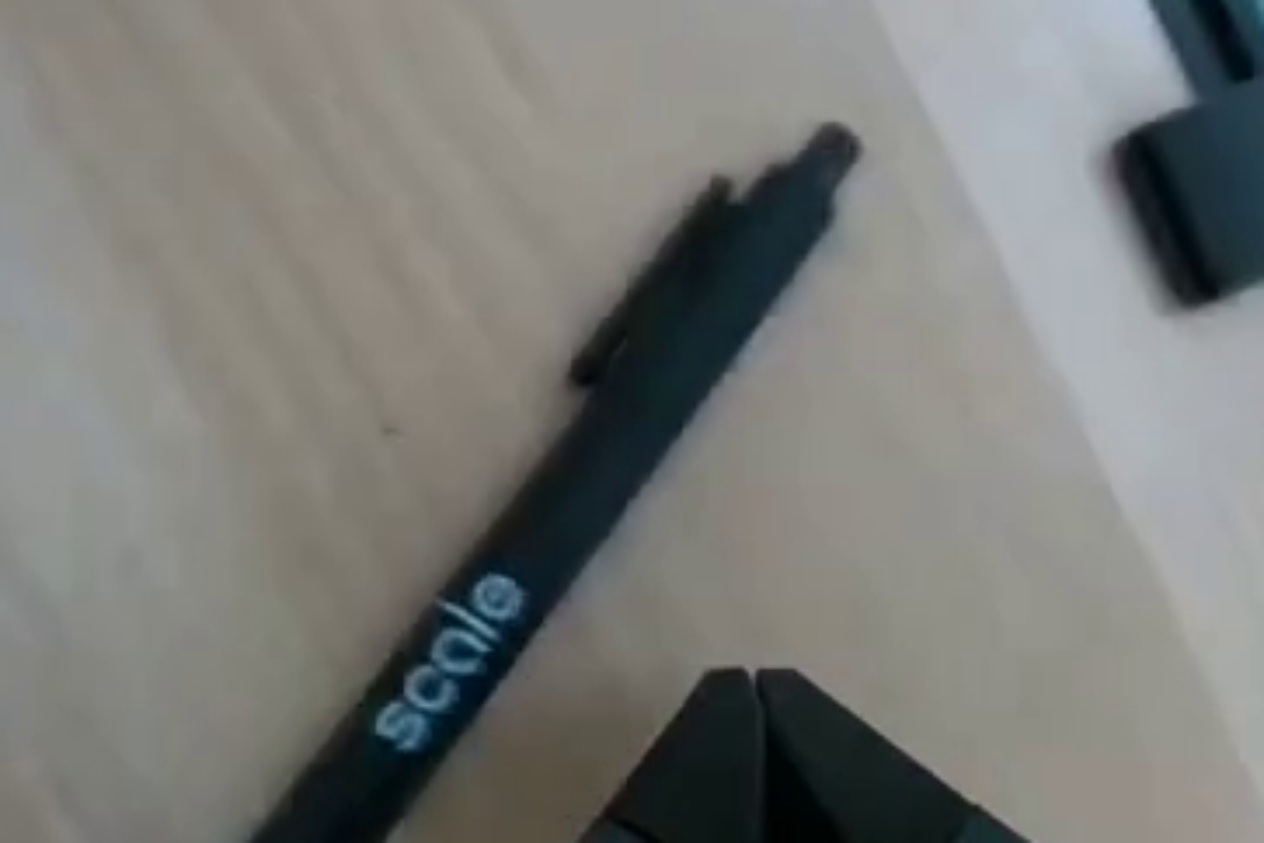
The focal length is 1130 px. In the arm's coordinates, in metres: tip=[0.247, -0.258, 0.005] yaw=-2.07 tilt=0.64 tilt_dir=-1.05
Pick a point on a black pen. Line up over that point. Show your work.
Black pen: pixel (652, 360)
Where the gripper would land: (717, 706)
Gap right in the picture ≈ -0.007 m
Gap up in the picture ≈ 0.035 m
Picture right, in the arm's axes = (cos(yaw), sin(yaw)) = (cos(-2.07), sin(-2.07)) = (-0.479, -0.878)
Picture up, in the arm's axes = (-sin(yaw), cos(yaw)) = (0.878, -0.479)
Move = gap right × picture right + gap up × picture up = -0.007 × (-0.479, -0.878) + 0.035 × (0.878, -0.479) = (0.034, -0.011) m
Goal = tip + move = (0.247, -0.258) + (0.034, -0.011) = (0.281, -0.269) m
Length of the move = √(0.034² + (-0.011)²) = 0.036 m
Lined up before the move (within 0.02 m)? 0.036 ≥ 0.02, so no
